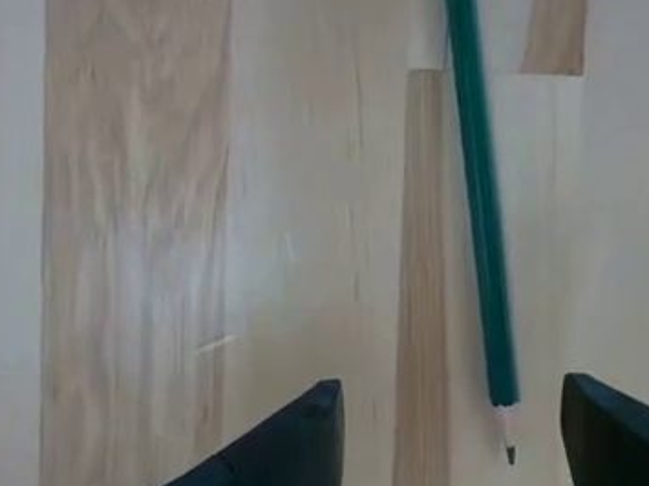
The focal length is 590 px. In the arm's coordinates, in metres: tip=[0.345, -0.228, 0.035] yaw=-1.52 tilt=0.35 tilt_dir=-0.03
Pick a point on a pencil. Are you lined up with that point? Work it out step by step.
Pencil: at (509, 377)
Where the gripper would land: (431, 378)
Offset right in the picture ≈ 0.020 m
Offset up in the picture ≈ 0.001 m
Picture right, in the arm's axes = (cos(yaw), sin(yaw)) = (cos(-1.52), sin(-1.52)) = (0.051, -0.999)
Picture up, in the arm's axes = (-sin(yaw), cos(yaw)) = (0.999, 0.051)
Move = offset right * picture right + offset up * picture up = 0.020 * (0.051, -0.999) + 0.001 * (0.999, 0.051) = (0.002, -0.020) m
Target = tip + move = (0.345, -0.228) + (0.002, -0.020) = (0.347, -0.248) m
Distance to move = sqrt(0.002^2 + (-0.020)^2) = 0.02010 m
Lined up (within 0.02 m)? 0.02010 >= 0.02, so no
